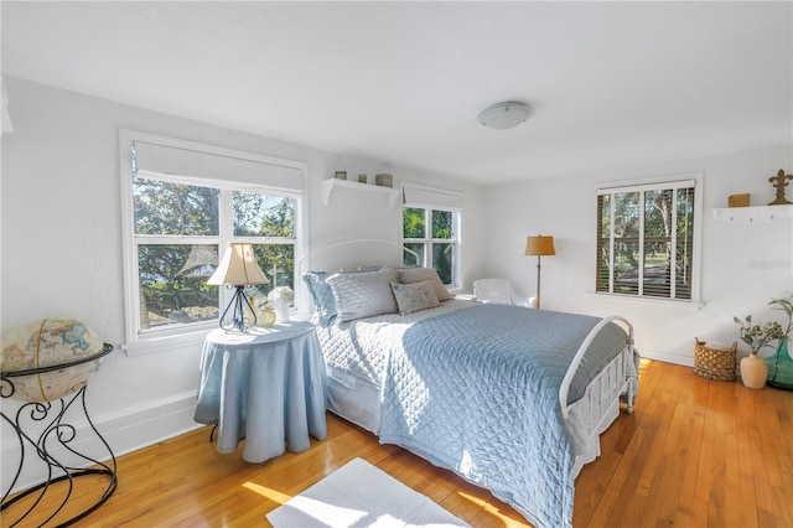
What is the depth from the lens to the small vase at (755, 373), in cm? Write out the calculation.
Edges: (753, 354), (753, 389)
True size across the view ≈ 32.1 cm
Size in the image = 389 - 354 = 35 px
Focal length ≈ 350 px
Depth = focal length × true size / size in the image = 350 × 32.1 / 35 = 321.0 cm
